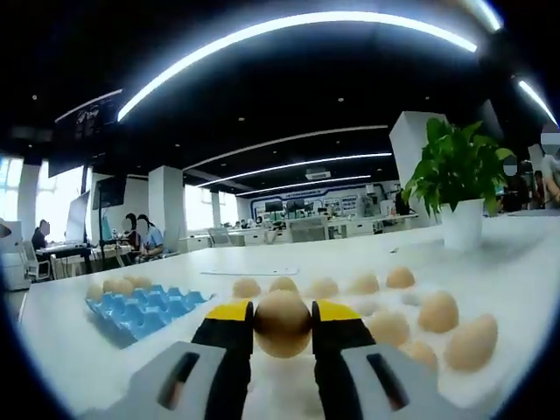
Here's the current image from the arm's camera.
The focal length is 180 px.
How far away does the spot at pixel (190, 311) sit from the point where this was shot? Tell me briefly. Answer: Close to 0.19 m.
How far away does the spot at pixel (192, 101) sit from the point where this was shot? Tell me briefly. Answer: Close to 2.10 m.
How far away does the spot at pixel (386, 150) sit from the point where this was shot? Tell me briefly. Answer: Close to 4.37 m.
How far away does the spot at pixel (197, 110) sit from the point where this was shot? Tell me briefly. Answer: Close to 2.33 m.
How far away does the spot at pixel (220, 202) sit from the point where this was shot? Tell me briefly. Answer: Close to 5.53 m.
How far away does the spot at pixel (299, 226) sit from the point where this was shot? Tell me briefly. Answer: Close to 2.04 m.
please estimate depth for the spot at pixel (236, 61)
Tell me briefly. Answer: 1.56 m or so.
